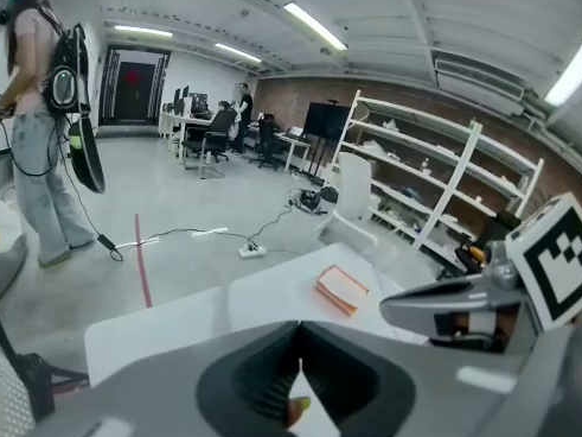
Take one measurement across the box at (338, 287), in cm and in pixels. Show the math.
Real span: about 14.8 cm
Edge pixels: (321, 274), (361, 304)
Apparent span = sqrt((361 - 321)^2 + (304 - 274)^2) = 50 px
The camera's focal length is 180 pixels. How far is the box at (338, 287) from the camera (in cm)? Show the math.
Depth = focal length * real span / apparent span = 180 * 14.8 / 50 = 53.3 cm
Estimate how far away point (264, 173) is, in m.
3.308
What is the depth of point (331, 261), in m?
0.741
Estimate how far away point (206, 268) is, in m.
1.032
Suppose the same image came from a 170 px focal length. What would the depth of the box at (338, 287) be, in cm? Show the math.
Depth = focal length * real span / apparent span = 170 * 14.8 / 50 = 50.3 cm
